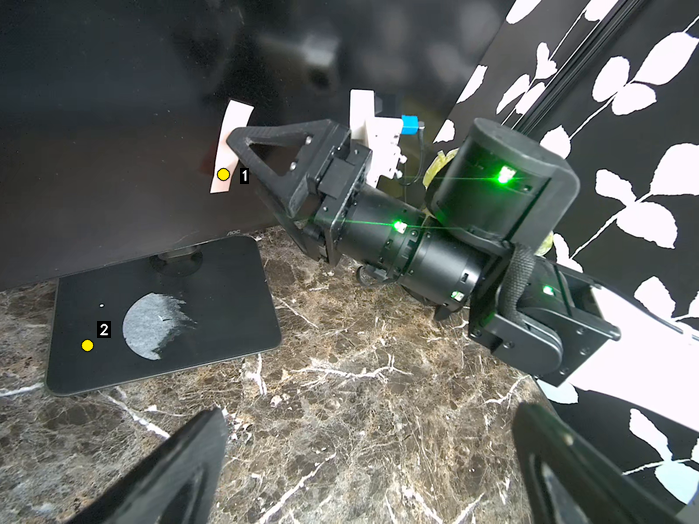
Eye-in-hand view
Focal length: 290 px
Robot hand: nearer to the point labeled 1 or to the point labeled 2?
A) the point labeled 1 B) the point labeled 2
A
